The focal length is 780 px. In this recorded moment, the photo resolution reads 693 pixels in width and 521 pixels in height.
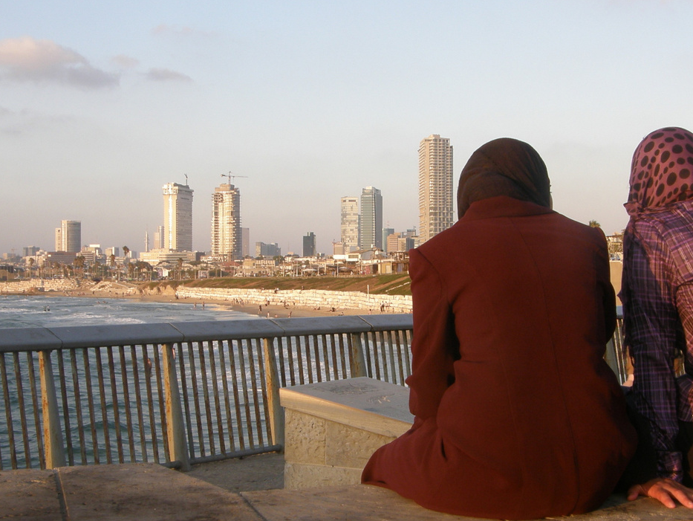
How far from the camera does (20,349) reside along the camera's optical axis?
5.72 metres

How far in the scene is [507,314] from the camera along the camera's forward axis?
88.2 inches

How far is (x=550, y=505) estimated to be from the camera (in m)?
2.19

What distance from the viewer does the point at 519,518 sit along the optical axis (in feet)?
7.24

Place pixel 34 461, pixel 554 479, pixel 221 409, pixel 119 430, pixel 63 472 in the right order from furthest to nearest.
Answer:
pixel 34 461, pixel 221 409, pixel 119 430, pixel 63 472, pixel 554 479

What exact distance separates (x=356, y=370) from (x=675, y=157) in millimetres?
5117

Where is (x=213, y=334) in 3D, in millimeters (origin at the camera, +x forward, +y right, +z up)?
(6602, -1114, -628)

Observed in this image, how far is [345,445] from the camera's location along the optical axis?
14.6ft

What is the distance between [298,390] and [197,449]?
270cm

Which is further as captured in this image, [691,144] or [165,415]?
[165,415]

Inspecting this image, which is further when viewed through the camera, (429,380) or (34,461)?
(34,461)

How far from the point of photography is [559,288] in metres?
2.28

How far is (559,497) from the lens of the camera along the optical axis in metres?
2.19

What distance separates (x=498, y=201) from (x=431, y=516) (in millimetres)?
979

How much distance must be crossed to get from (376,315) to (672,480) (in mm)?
5304

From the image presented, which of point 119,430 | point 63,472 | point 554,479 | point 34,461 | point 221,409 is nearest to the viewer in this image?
point 554,479

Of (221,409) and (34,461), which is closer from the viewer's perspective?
(221,409)

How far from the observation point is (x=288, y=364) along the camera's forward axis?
7.21m

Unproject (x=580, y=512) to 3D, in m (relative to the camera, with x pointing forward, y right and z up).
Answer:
(2.26, 0.69, -0.74)

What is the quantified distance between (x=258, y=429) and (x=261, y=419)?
0.33ft

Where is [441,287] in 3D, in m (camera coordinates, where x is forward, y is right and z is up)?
(2.32, 0.28, -0.08)

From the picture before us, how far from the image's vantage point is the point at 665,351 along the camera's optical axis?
2.65 metres

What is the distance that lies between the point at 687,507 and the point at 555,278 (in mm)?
817
